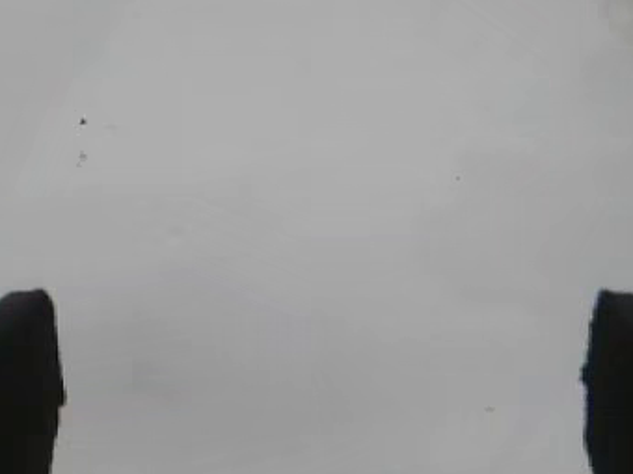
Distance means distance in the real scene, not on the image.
Q1. How far are the spot at pixel (252, 225) and the spot at pixel (148, 34) from each other? No need to be exact.
A1. 0.12 m

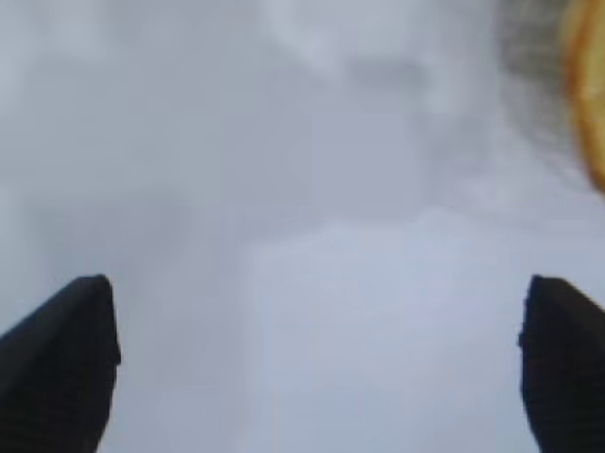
Q2. How far are the spot at pixel (283, 266) and the spot at pixel (94, 286) from each other? No need to be exact.
A2. 0.15 m

